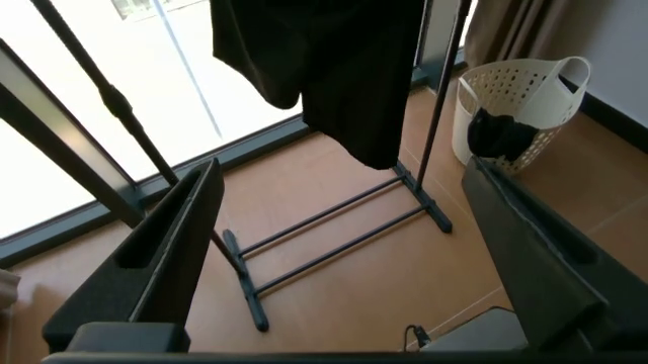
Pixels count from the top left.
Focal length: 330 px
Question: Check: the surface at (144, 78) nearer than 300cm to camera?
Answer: Yes

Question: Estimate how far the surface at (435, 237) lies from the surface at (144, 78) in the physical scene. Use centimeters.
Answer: 131.4cm

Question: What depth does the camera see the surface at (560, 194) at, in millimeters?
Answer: 1319mm

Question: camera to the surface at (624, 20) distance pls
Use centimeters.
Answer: 127.3cm

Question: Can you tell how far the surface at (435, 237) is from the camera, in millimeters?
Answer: 1284mm

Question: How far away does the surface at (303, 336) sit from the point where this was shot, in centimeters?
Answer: 111.8cm

